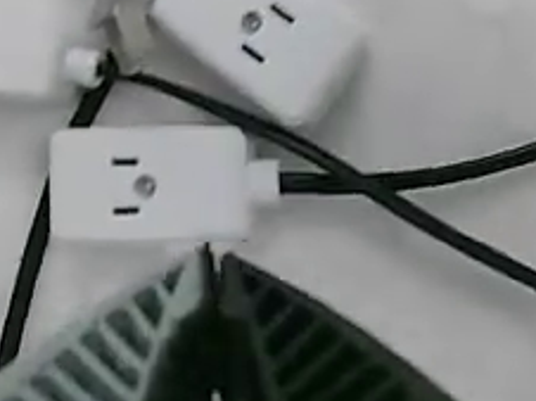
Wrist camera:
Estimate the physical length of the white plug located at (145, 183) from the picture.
2.1 in
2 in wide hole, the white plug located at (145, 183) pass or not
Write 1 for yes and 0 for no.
1
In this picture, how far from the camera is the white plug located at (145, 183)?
9.7 in
